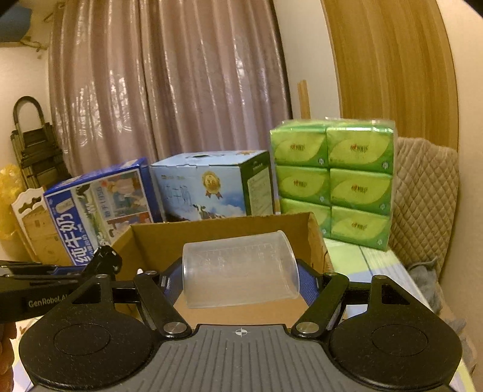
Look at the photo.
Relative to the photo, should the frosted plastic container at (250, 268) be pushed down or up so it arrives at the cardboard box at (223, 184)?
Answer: Up.
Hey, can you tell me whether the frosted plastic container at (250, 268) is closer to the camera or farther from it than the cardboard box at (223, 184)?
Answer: Closer.
